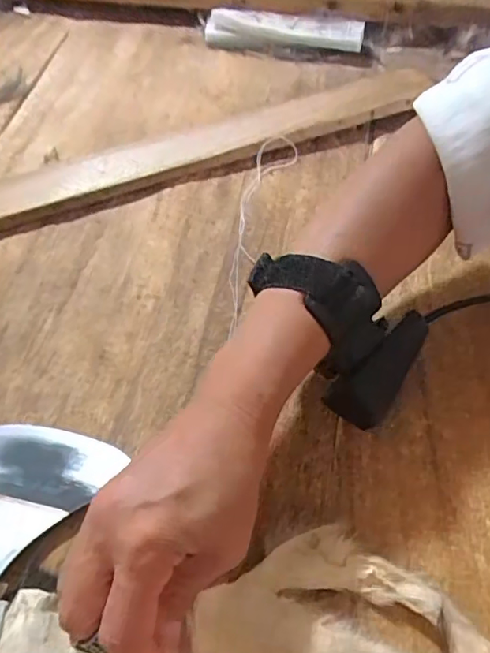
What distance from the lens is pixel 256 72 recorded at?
0.536 m

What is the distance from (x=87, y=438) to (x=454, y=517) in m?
0.202

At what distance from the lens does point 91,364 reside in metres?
0.348

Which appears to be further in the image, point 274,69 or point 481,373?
point 274,69

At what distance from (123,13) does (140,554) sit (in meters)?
0.554

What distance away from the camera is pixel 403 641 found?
0.256 meters

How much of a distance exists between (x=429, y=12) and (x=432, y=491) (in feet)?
1.494

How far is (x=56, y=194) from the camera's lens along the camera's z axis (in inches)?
16.73

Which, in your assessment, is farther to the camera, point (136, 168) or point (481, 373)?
point (136, 168)

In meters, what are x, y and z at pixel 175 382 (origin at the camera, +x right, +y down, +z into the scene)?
(-0.042, 0.034, 0.340)

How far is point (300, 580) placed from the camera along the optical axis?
10.48 inches

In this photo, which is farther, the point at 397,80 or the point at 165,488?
the point at 397,80

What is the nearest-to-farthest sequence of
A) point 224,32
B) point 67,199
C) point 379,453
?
point 379,453
point 67,199
point 224,32

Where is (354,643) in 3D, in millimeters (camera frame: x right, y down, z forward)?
(49, 142, 247)

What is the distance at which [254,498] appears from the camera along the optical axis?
0.787ft

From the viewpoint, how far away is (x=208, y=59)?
1.796 feet

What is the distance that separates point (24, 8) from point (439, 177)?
1.667 ft

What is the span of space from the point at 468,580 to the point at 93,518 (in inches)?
7.16

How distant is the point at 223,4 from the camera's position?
0.569 m

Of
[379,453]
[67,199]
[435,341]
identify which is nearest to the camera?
[379,453]

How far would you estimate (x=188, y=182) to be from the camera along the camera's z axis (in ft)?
1.442

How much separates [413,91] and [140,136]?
0.775 ft

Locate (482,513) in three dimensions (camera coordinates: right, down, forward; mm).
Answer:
(124, 98, 289)
